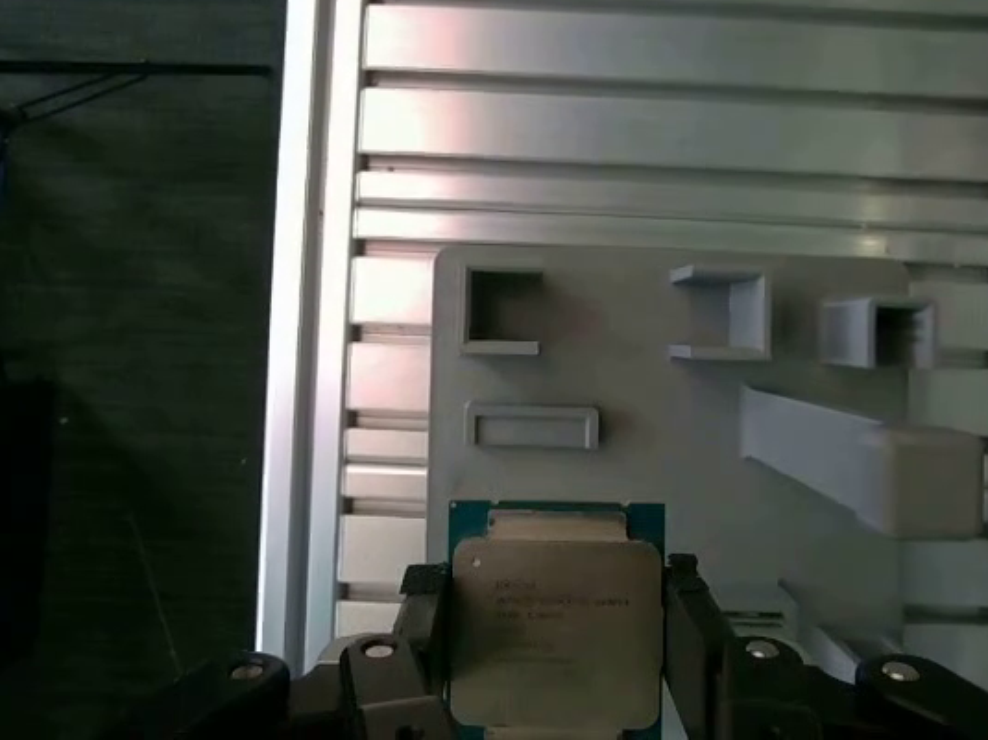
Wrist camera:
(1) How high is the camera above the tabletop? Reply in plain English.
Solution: The camera is at 0.341 meters.
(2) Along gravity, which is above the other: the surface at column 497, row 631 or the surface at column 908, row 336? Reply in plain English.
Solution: The surface at column 497, row 631 is higher.
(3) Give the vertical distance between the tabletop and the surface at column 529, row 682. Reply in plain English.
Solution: It's 0.192 meters up.
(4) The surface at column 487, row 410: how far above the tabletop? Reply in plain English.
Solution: Its height is 0.019 meters.
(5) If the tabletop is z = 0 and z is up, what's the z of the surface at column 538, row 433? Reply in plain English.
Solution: It's 0.017 meters up.
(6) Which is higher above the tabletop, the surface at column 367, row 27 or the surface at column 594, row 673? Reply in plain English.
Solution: It's the surface at column 594, row 673.
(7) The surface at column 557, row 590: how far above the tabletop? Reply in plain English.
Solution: Its height is 0.192 meters.
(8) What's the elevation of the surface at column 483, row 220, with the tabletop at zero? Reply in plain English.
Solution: It's 0.000 meters up.
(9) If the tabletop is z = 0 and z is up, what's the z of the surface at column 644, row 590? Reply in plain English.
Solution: Its height is 0.192 meters.
